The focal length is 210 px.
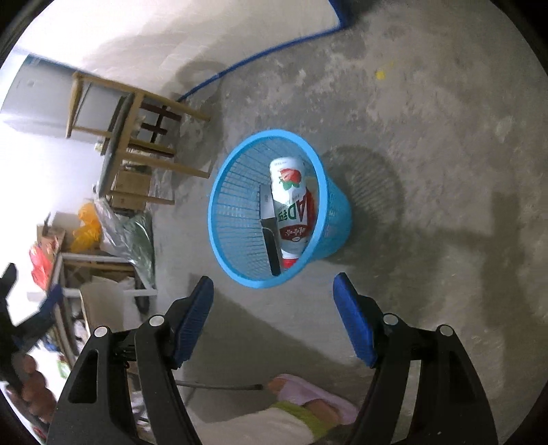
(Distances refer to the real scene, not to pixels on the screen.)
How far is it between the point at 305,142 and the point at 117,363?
295 mm

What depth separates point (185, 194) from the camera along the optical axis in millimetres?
943

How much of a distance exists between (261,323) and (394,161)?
546 mm

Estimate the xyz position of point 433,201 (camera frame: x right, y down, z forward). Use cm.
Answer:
(31.1, -4.7, 31.5)

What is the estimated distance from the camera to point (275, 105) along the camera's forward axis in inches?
24.22

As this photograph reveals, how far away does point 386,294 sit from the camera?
14.31 inches

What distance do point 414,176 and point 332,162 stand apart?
198 millimetres

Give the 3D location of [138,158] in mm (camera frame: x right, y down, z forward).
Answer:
(-450, -228, 581)

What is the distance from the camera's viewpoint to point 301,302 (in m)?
0.493

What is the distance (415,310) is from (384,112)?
0.437m

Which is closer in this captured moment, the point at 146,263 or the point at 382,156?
the point at 382,156

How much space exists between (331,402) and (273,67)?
3.593ft

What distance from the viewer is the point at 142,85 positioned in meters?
0.984

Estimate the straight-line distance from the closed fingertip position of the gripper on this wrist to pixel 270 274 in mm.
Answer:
209

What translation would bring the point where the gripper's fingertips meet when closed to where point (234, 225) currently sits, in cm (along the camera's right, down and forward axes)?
(-7.5, -3.8, 28.8)

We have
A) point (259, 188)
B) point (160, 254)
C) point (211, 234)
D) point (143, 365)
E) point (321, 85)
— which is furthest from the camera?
point (160, 254)

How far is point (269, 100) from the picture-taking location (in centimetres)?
63.7

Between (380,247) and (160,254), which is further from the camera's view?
(160,254)

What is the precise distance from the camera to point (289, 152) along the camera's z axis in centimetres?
34.7

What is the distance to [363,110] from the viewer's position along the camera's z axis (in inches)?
16.53

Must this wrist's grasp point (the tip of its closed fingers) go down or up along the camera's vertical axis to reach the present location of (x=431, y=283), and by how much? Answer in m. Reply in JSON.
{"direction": "down", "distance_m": 0.072}

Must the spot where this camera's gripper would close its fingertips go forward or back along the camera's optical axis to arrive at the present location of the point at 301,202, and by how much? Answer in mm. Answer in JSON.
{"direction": "forward", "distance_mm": 228}

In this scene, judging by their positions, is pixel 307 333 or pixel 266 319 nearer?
pixel 307 333

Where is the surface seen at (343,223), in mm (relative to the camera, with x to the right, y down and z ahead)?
(133, -6, 376)

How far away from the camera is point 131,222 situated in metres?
1.175

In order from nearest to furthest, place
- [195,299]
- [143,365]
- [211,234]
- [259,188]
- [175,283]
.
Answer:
[143,365], [195,299], [211,234], [259,188], [175,283]

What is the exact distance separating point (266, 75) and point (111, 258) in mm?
1647
